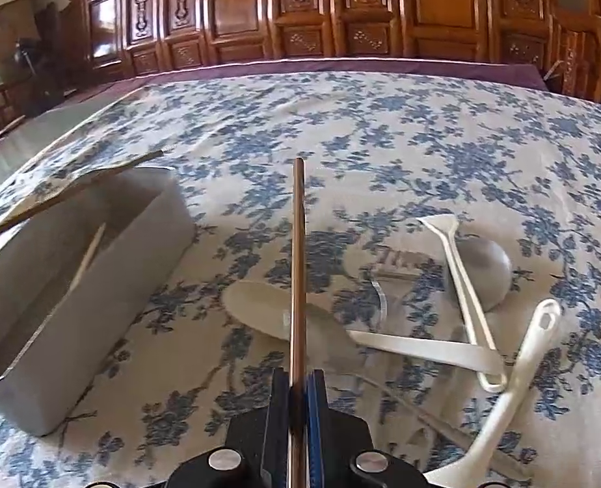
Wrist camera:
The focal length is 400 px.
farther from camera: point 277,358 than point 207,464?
Yes.
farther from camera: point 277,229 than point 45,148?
No.
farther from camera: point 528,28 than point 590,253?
Yes.
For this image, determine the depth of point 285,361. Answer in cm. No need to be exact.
~21 cm.
